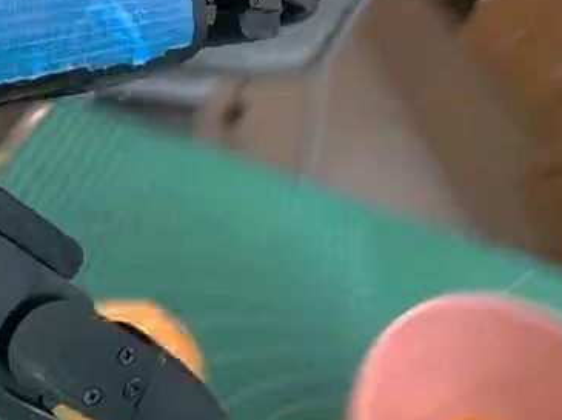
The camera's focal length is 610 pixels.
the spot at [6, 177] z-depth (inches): 14.8
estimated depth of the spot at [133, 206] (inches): 15.8
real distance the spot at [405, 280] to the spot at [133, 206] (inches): 7.9
